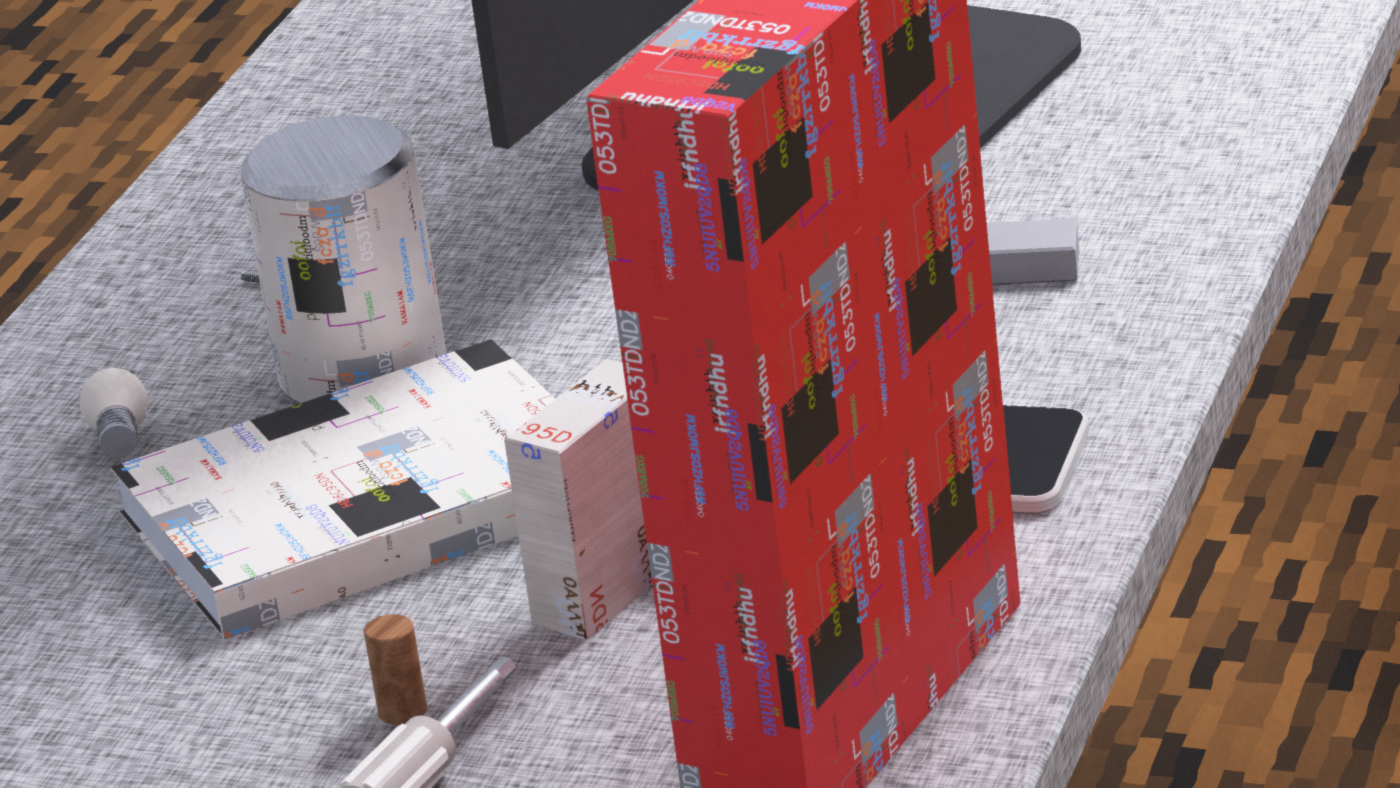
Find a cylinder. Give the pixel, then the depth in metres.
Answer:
(395,668), 1.690 metres

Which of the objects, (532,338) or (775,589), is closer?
(775,589)

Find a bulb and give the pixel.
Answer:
[114,409]

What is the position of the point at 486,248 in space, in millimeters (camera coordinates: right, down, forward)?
(-97, -66, 2039)

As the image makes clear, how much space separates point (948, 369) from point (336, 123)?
38.7cm

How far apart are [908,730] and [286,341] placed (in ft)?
1.27

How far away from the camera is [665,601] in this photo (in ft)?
5.18

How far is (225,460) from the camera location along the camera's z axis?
6.068 ft

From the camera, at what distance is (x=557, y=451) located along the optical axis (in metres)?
1.70

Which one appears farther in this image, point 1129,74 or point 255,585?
point 1129,74

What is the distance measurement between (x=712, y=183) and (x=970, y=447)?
230 millimetres

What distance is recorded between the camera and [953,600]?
1672 millimetres

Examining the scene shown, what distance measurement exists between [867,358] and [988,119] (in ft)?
1.69

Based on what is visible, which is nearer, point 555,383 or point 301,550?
point 301,550

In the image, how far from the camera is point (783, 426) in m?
1.53

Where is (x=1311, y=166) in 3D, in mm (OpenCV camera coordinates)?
(276, -103, 2019)

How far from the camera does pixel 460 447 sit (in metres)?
1.84

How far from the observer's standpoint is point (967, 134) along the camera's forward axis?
1619 millimetres

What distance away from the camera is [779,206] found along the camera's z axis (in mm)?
1500
